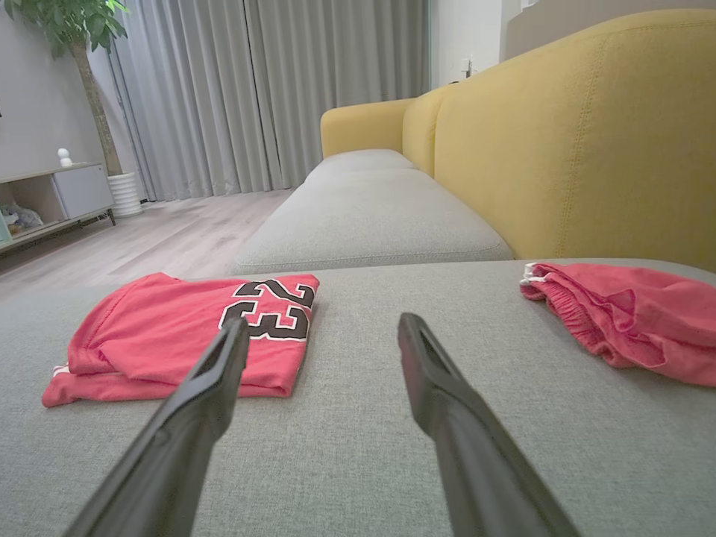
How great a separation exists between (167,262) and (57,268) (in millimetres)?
706

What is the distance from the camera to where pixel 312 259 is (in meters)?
0.69

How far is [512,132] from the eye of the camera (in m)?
0.78

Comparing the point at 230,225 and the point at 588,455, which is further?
the point at 230,225

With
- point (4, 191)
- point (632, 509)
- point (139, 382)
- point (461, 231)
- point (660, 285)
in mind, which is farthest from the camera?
point (4, 191)

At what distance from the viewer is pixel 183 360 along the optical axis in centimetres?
27.7

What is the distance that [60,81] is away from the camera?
8.869 feet

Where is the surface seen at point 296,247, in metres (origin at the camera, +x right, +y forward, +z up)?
(-0.121, 0.716, 0.041)

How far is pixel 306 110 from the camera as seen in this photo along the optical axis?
3601mm

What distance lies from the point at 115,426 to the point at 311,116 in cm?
373.7

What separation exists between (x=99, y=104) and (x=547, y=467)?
387.8cm

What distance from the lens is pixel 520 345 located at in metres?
0.31

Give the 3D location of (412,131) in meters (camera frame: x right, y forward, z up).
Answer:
(0.298, 2.191, 0.771)

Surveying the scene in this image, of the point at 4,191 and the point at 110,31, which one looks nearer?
the point at 4,191

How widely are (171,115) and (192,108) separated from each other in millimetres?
244

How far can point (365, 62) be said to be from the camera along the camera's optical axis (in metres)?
3.46

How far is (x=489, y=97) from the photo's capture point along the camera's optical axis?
934 millimetres

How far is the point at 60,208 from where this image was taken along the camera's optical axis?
2.33m

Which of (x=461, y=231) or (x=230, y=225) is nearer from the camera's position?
(x=461, y=231)

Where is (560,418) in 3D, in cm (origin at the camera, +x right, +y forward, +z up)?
(12.8, 23.8, -9.5)

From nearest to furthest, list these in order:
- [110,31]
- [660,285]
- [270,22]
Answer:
[660,285], [110,31], [270,22]

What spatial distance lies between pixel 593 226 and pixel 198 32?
3891 millimetres

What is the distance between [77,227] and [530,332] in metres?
3.66
